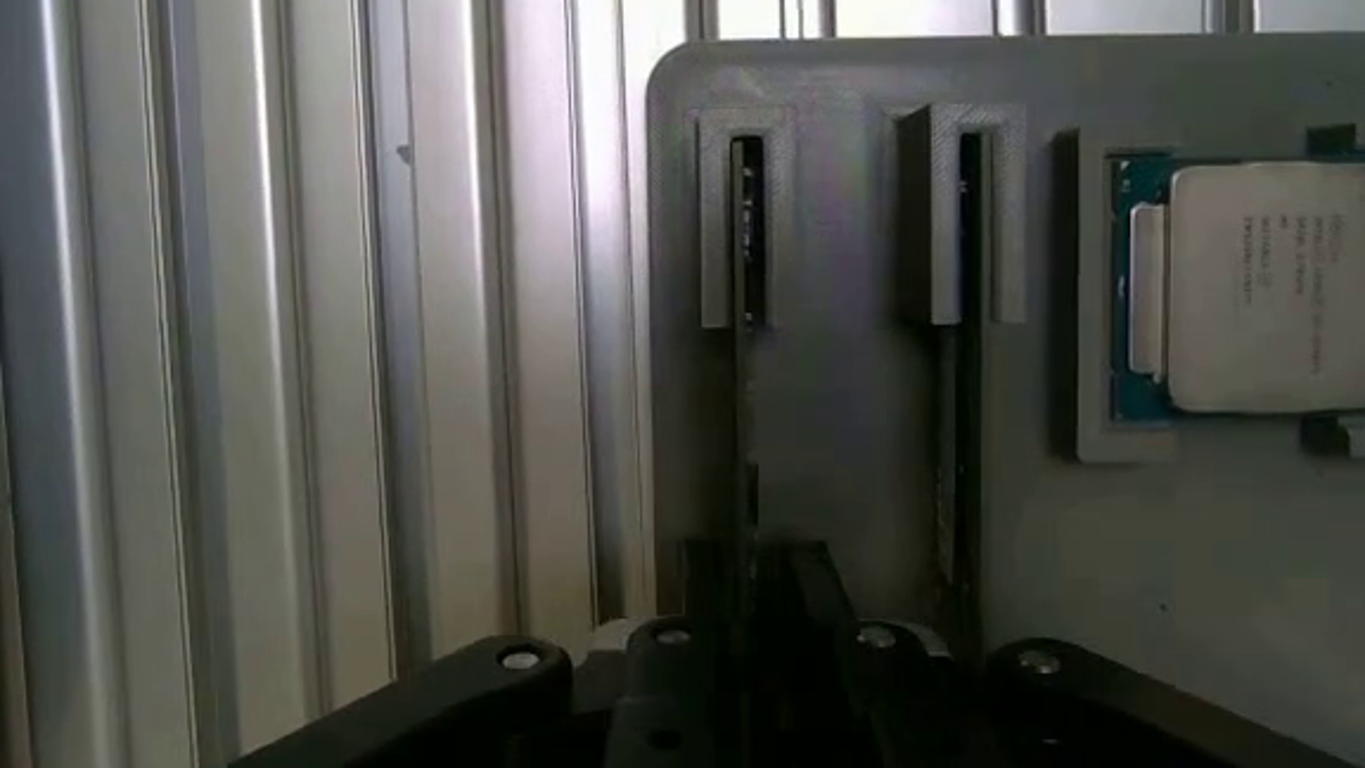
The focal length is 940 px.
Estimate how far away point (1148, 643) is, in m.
0.170
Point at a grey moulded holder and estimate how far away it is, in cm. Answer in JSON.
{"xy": [851, 370], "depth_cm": 16.8}
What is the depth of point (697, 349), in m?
0.171
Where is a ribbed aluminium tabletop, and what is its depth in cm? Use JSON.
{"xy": [283, 299], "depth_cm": 17.4}
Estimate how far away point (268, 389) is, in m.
0.175
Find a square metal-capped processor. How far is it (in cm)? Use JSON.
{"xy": [1276, 288], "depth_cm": 15.4}
